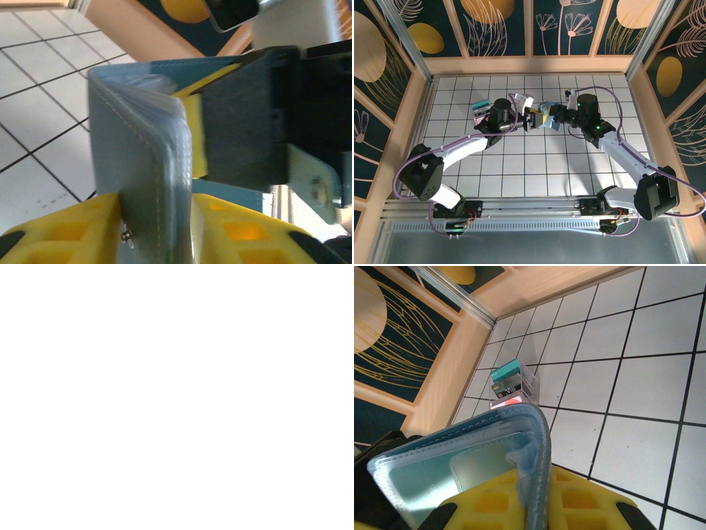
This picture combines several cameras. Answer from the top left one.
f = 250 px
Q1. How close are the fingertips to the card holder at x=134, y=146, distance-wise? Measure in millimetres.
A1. 32 millimetres

